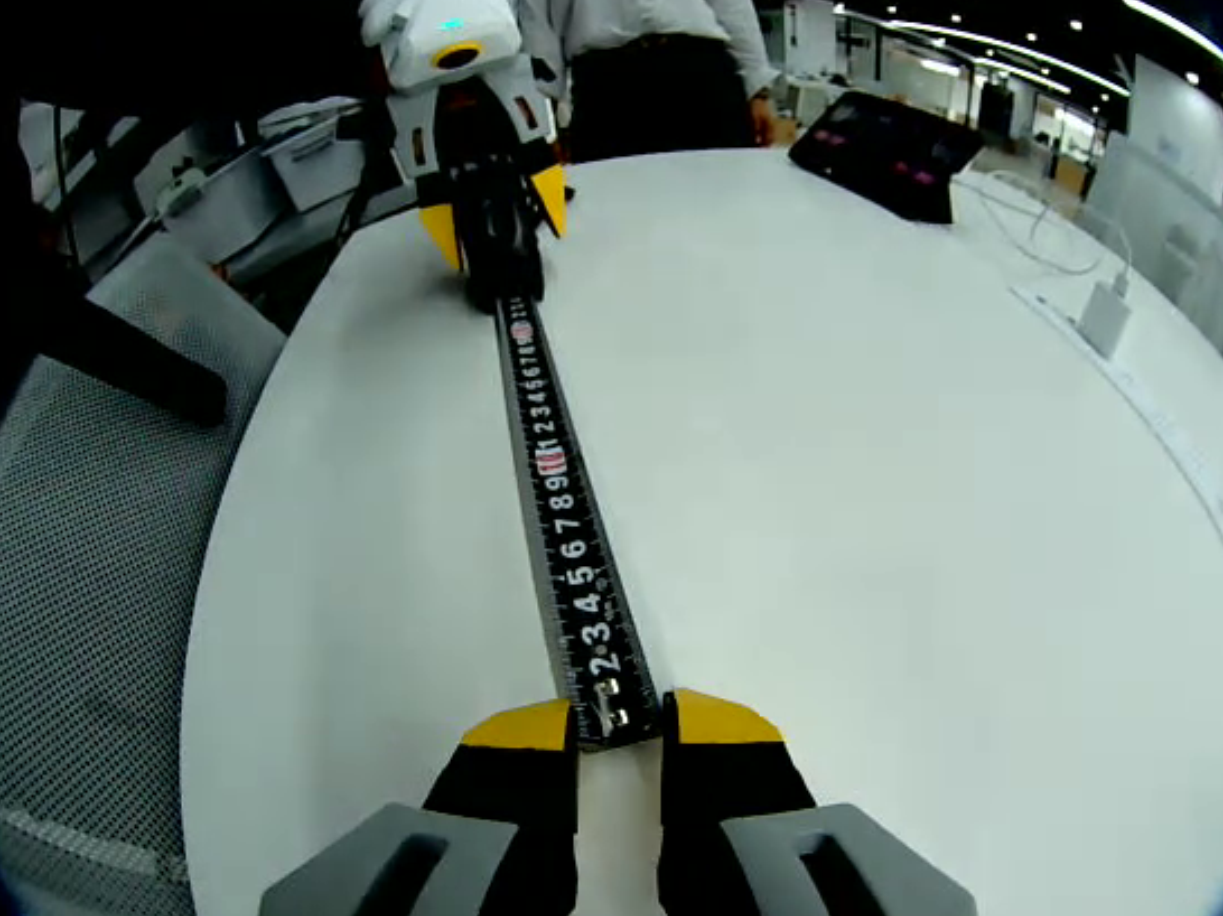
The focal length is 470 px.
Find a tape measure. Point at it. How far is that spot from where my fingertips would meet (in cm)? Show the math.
Where the fingertips would meet: at (636, 678), depth ≈ 12.5 cm
Tape measure: at (587, 621), depth ≈ 13.8 cm
Ahead = object depth - fingertip depth = 13.8 - 12.5 = 1.3 cm
Right of the fingertips ≈ -1.4 cm
Down from the fingertips ≈ -1.3 cm
Total distance = √(ahead² + right² + down²) = √(1.3² + (-1.4)² + (-1.3)²) = 2.3 cm
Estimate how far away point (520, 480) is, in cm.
18.7
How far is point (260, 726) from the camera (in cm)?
12.0
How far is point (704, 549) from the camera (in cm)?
16.0
